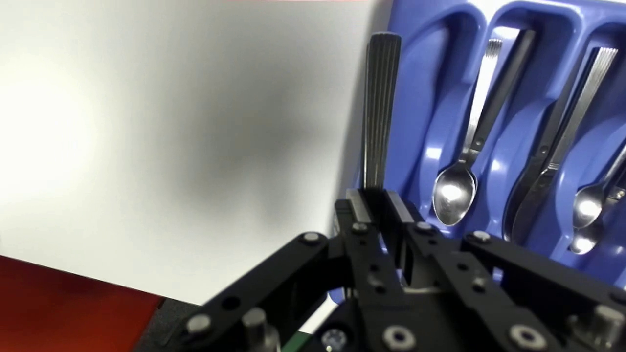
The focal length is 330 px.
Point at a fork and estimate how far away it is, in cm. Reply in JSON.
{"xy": [381, 107], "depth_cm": 15.3}
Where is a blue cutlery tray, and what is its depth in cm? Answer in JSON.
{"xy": [410, 151], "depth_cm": 35.8}
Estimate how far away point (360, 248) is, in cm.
11.0
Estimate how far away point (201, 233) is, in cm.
45.5
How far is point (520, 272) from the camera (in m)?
0.105
